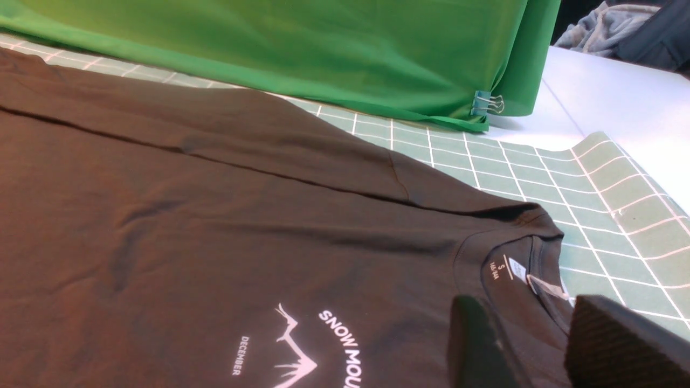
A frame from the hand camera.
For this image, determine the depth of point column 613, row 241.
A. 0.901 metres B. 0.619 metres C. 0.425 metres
C. 0.425 metres

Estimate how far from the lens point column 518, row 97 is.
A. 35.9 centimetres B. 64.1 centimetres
B. 64.1 centimetres

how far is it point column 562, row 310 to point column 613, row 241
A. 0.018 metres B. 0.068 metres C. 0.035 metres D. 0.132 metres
D. 0.132 metres

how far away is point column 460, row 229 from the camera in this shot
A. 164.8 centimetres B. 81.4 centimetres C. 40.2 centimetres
C. 40.2 centimetres

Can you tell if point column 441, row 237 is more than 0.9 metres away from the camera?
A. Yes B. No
B. No

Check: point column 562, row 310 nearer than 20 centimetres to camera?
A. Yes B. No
B. No

